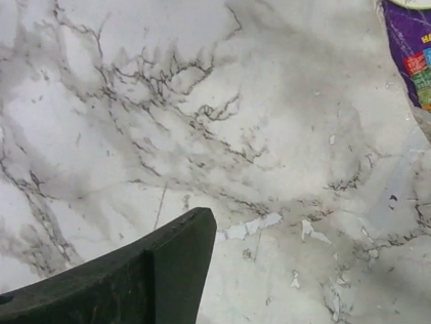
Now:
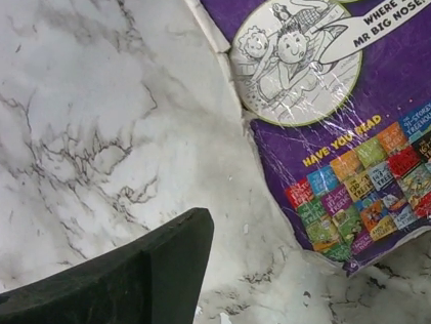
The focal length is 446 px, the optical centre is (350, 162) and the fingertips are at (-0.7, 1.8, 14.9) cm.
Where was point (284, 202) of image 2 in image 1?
[402, 68]
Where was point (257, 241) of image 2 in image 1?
[343, 151]
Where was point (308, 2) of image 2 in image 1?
out of view
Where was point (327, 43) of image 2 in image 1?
out of view
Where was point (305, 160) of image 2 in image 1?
[424, 37]
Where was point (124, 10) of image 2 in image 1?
out of view
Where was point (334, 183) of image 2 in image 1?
out of view
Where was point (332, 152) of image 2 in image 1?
out of view
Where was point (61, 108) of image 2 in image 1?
[137, 32]
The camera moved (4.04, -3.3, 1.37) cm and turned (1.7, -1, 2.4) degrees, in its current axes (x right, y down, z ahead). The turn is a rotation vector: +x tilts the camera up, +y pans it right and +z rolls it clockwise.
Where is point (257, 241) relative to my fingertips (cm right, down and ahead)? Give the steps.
Same point in image 1: (343, 151)
Lens distortion: small
With the camera's turn undone = (343, 151) rotated by (-1.7, 1, -2.4) degrees = (351, 164)
Shift in x = 351 - 257 = 94 px
Pixels from centre = 351 - 350 = 1 px
Depth = (focal length * move right - pixels from centre * move ahead) / shift = (446 * 4.04 - 1 * 1.37) / 94 = (1801.84 - 1.37) / 94 = 1800.47 / 94 = 19.2 cm
Right of the camera = (x - centre x) * depth / focal length = (257 - 350) * 19.2 / 446 = -4.0 cm
Down from the camera = (y - centre y) * depth / focal length = (241 - 162) * 19.2 / 446 = 3.4 cm
Offset = (right, down, depth) - fingertips = (-4.0, 3.4, 19.2) - (-0.7, 1.8, 14.9) = (-3.3, 1.6, 4.3) cm
Would closing now pinch that exact spot? no
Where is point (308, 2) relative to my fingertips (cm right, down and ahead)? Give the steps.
Same point in image 1: out of view, so can't triangulate
Depth ~ 13.8 cm
Right of the camera = (x - centre x) * depth / focal length = (308 - 350) * 13.8 / 446 = -1.3 cm
Down from the camera = (y - centre y) * depth / focal length = (2 - 162) * 13.8 / 446 = -5.0 cm
Offset = (right, down, depth) - fingertips = (-1.3, -5.0, 13.8) - (-0.7, 1.8, 14.9) = (-0.6, -6.8, -1.1) cm
Would closing now pinch that exact spot? no
